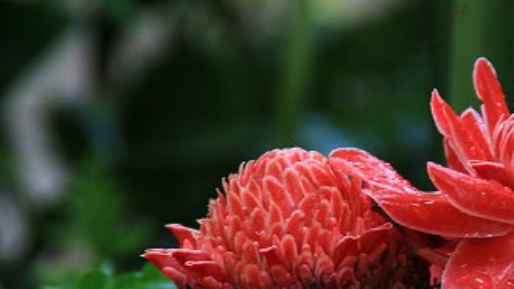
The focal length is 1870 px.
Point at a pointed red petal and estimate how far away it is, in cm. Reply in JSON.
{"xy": [413, 199], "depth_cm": 51.8}
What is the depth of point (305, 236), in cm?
53.2
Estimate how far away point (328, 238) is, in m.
0.533
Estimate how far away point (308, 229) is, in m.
0.532
